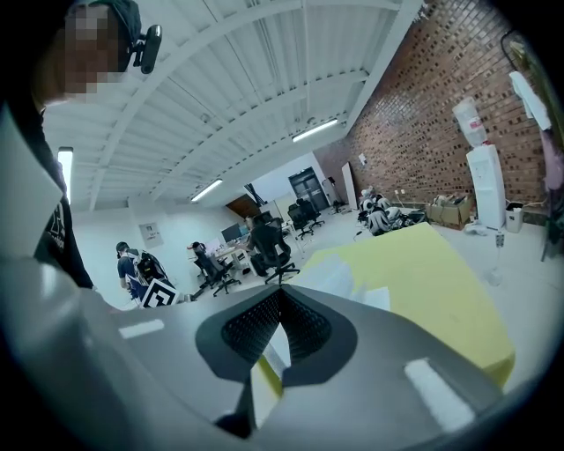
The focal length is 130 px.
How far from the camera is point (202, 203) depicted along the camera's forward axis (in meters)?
4.459

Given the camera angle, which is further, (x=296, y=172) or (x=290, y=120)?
(x=296, y=172)

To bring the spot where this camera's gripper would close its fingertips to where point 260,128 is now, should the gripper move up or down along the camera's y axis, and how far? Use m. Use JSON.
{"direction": "up", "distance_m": 2.037}

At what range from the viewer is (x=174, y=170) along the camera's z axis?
2.342 m

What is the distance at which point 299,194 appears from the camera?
534.0cm

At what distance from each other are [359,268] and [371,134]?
11.495ft

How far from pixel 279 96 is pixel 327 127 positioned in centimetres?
228.3

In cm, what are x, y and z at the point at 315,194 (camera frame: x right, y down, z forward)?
(132.5, -104.1, 540.7)

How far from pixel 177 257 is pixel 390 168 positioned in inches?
217.41

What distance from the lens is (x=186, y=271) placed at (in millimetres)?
2843

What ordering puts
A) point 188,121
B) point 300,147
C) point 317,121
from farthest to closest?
point 300,147 → point 317,121 → point 188,121

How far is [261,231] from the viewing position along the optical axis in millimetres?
2113

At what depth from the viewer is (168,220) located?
9.705 ft

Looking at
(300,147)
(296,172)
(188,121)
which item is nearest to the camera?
(188,121)

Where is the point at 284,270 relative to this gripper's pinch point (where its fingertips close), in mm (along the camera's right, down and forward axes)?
(25, 824, 2069)

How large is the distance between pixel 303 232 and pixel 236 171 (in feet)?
9.353

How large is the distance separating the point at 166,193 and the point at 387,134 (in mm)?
5582

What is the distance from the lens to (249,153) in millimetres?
3445

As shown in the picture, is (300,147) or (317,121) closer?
(317,121)

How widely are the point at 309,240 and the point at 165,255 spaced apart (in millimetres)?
3686

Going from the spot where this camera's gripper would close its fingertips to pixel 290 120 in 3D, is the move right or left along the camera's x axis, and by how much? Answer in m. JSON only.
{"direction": "right", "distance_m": 0.174}

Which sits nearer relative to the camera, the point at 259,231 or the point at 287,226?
the point at 259,231

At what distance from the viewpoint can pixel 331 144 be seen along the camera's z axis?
16.511ft

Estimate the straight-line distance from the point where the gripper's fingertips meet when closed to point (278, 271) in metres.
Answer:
2.222

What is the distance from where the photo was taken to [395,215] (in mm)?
2070

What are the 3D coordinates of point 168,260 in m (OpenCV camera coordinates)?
(-2.718, 0.979, 2.529)

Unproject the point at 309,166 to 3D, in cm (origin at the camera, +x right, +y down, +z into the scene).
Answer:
(111.0, -218.4, 530.0)
